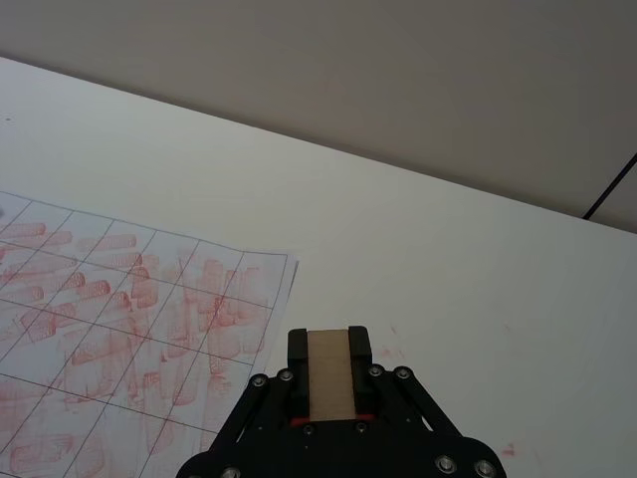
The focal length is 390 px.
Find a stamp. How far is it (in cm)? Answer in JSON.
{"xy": [328, 371], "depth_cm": 15.0}
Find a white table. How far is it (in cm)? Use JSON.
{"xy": [448, 270], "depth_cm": 28.1}
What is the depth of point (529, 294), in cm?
27.4
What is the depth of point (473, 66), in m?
0.27
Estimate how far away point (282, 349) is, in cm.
23.2
